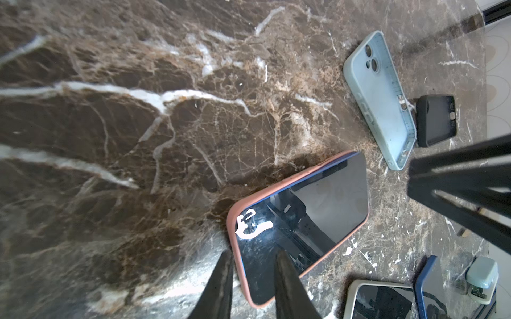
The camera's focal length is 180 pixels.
Test item: indicate whether the small black case @ (435, 108) is located left or right of the gripper.
Right!
Estimate depth: the light blue case @ (375, 87). I need it in cm.
Its depth is about 21.3 cm.
L/R offset to the salmon-pink phone case @ (258, 196) from the tips? I need it in cm.
0.5 cm right, more or less.
up or down in the cam view to aim at the light blue case @ (375, 87)
It's up.
how far ahead of the gripper tips is the salmon-pink phone case @ (258, 196) along its axis
I need it in cm.
3.6 cm or so.
Which way is the light blue case @ (375, 87) from the fingertips, left or right, and how far? I need it in cm.
Best guess: 14.8 cm right.
Tool tip moves 13 cm along its heading. Still short of the small black case @ (435, 108) afterwards? Reply YES or NO.
YES.
